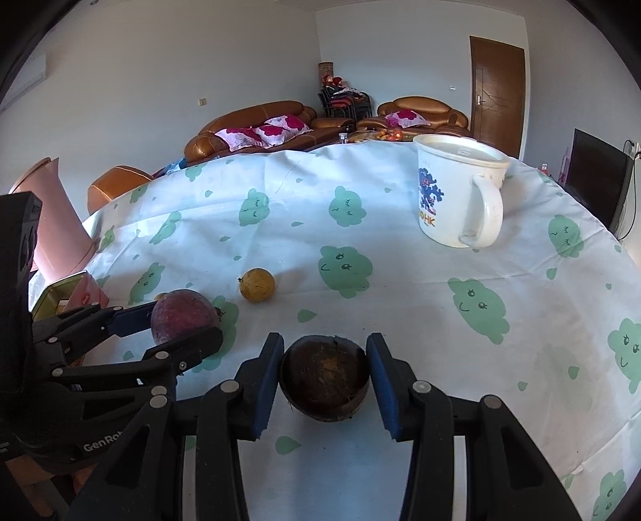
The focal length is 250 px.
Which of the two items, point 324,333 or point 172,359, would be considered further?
point 324,333

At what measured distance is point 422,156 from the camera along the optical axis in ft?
0.627

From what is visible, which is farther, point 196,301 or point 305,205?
point 305,205

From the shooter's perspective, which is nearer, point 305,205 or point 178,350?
point 178,350

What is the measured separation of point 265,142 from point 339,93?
6.423ft

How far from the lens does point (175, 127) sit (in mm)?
1915

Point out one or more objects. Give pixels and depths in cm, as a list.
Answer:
- dark brown fruit [325,373]: 9.8 cm

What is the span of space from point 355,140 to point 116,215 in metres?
1.795

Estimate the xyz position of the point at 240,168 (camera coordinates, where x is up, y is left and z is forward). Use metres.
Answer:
(0.157, 0.121, 0.319)

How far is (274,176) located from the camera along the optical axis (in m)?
0.311

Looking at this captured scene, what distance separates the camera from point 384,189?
287mm

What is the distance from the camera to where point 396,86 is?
293.0 centimetres

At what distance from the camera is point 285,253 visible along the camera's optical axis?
0.233m

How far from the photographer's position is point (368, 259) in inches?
8.50

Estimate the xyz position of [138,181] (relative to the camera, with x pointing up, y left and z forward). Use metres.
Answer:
(0.508, 0.996, 0.974)

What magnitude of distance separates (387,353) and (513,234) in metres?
0.229

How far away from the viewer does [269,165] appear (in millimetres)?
314

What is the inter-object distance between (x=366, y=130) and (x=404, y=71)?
4.916 feet
